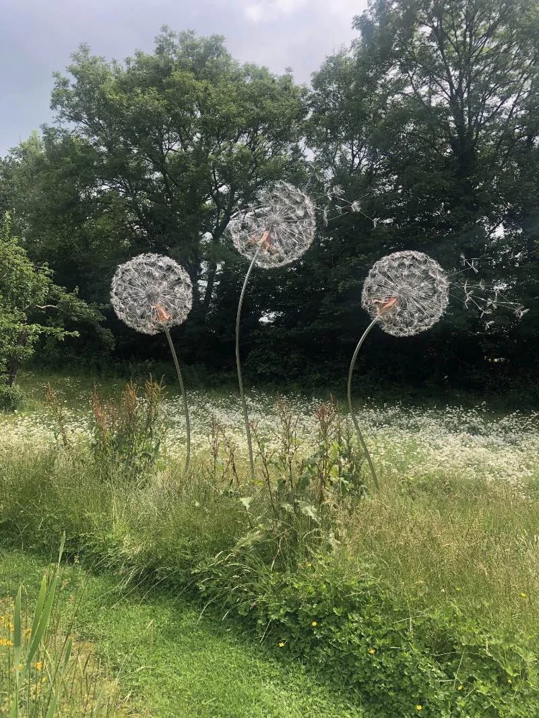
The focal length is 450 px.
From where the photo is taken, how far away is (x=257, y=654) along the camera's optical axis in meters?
2.77

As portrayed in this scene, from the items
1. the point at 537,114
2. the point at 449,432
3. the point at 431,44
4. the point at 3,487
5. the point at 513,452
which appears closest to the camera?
the point at 3,487

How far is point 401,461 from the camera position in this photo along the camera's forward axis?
246 inches

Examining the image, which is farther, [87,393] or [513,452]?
[87,393]

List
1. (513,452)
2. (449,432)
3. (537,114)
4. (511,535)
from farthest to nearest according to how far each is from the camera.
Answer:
(537,114) → (449,432) → (513,452) → (511,535)

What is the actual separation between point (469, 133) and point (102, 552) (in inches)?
626

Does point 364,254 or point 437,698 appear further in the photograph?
point 364,254

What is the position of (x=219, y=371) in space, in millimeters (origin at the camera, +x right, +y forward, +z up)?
(-1962, 17844, -480)

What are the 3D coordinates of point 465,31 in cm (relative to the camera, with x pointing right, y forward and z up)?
(633, 1451, 1055)

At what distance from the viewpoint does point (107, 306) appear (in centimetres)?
1470

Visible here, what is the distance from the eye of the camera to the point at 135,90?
1677cm

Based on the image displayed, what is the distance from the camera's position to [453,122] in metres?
14.7

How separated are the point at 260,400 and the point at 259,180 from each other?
369 inches

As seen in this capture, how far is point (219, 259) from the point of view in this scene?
16547 mm

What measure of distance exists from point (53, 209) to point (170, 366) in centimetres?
782

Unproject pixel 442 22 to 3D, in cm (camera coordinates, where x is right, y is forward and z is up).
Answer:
(561, 1458, 1090)

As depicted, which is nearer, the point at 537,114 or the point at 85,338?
the point at 537,114

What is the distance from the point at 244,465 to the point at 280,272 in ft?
39.0

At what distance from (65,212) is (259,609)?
19.0m

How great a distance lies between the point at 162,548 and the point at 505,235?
13.7m

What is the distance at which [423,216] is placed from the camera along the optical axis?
14.5 metres

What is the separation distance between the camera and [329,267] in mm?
15594

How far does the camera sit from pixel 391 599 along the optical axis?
2.82 meters
